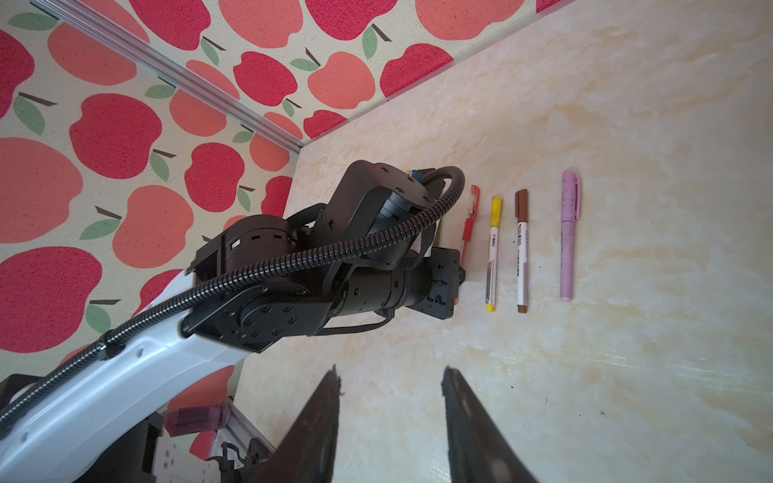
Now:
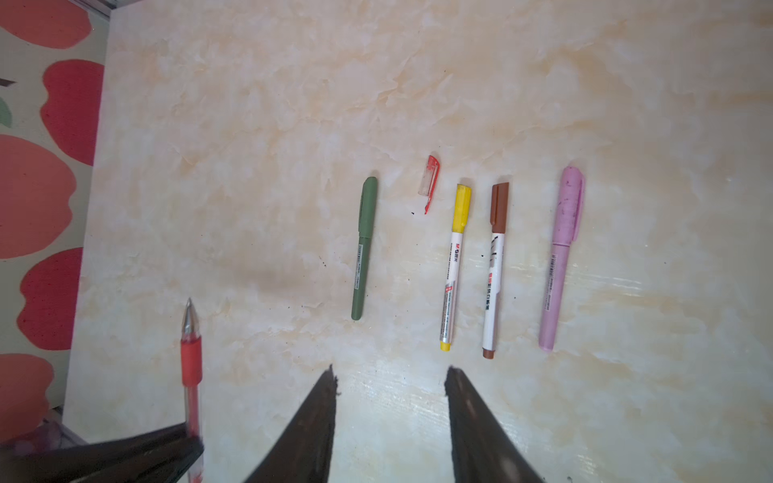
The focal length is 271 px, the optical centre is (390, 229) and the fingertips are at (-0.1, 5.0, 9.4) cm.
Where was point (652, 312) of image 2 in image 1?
[650, 260]
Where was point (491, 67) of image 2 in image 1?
[511, 126]
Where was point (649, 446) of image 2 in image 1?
[670, 375]
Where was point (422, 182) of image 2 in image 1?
[469, 202]
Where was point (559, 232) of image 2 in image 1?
[563, 212]
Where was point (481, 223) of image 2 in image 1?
[511, 220]
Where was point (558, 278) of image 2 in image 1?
[567, 244]
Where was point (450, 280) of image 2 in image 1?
[490, 259]
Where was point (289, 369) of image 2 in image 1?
[381, 344]
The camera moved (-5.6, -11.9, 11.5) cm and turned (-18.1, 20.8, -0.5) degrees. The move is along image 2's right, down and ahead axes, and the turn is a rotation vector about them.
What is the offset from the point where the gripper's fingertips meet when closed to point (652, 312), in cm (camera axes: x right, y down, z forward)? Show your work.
Same point in image 1: (650, 260)
Lens distortion: small
Corrected for the turn = (650, 260) rotated by (18.1, -20.8, 0.5) degrees = (507, 177)
Disparity in x = 507 - 652 = -145 px
Pixels from centre = 507 - 390 = 117 px
Depth = (focal length · move right - pixels from centre · move ahead) / disparity = (271 · (-5.6) - 117 · 11.5) / (-145) = (-1517.6 - 1345.5) / (-145) = -2863.1 / (-145) = 19.7 cm
Right of the camera ≈ 19.1 cm
Down from the camera ≈ 5.7 cm
From the fingertips = (right, down, depth) - fingertips = (19.1, 5.7, 19.7) - (-0.1, 5.0, 9.4) = (19.2, 0.7, 10.3) cm
Is that point where the fingertips would close? no
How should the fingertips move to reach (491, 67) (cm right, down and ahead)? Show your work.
Same point in image 1: (511, 126)
Lens distortion: small
Corrected for the turn = (511, 126) rotated by (18.1, -20.8, 0.5) degrees = (418, 28)
Disparity in x = 418 - 491 = -73 px
Pixels from centre = 418 - 390 = 28 px
Depth = (focal length · move right - pixels from centre · move ahead) / disparity = (271 · (-5.6) - 28 · 11.5) / (-73) = (-1517.6 - 322) / (-73) = -1839.6 / (-73) = 25.2 cm
Right of the camera ≈ 9.4 cm
Down from the camera ≈ -14.1 cm
From the fingertips = (right, down, depth) - fingertips = (9.4, -14.1, 25.2) - (-0.1, 5.0, 9.4) = (9.5, -19.1, 15.8) cm
Is that point where the fingertips would close? no
